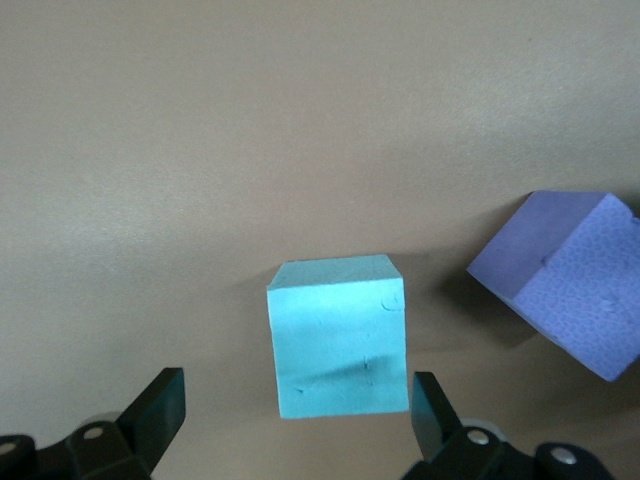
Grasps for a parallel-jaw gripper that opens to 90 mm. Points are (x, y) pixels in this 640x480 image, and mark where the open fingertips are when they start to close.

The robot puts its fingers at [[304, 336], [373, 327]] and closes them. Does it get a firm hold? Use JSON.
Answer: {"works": false, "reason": "too_narrow"}

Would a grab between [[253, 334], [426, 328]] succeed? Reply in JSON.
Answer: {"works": true}

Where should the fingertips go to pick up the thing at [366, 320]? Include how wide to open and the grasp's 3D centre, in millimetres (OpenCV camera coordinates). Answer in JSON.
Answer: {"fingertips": [[261, 333], [419, 320]], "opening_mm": 80, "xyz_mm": [8, 42, 195]}

